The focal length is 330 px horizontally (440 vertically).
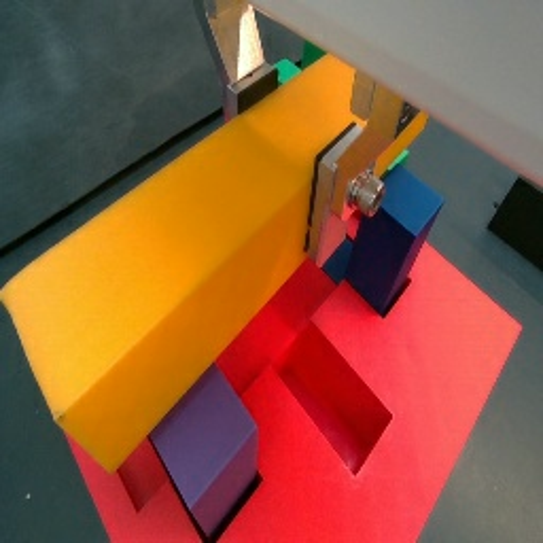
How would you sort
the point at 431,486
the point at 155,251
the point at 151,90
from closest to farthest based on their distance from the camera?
1. the point at 155,251
2. the point at 431,486
3. the point at 151,90

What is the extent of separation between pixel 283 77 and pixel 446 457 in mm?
296

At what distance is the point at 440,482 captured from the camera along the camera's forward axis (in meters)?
0.16

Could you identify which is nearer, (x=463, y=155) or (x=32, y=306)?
(x=32, y=306)

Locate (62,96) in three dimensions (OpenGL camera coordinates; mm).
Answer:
(-183, 120, -297)

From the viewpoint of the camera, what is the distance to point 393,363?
0.19 m

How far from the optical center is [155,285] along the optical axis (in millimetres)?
90

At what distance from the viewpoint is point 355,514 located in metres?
0.16

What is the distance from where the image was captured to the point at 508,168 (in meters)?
0.36

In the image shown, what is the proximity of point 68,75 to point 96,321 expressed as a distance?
0.958 feet

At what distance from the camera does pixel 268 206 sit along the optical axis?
10.5cm

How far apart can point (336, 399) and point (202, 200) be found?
0.501ft

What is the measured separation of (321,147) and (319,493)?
121 millimetres

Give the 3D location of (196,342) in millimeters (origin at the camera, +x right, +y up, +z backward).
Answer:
(-21, -16, -103)

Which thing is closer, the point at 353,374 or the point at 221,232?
the point at 221,232

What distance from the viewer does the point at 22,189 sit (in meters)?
0.28

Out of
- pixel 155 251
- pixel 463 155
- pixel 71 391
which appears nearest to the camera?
pixel 71 391

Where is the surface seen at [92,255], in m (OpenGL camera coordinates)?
(-0.049, 0.004, -0.094)

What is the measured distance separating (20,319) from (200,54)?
0.34 metres

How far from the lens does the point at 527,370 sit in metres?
0.25

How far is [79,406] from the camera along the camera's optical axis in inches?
2.97

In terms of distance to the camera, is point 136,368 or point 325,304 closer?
point 136,368

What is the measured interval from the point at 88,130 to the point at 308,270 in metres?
0.23
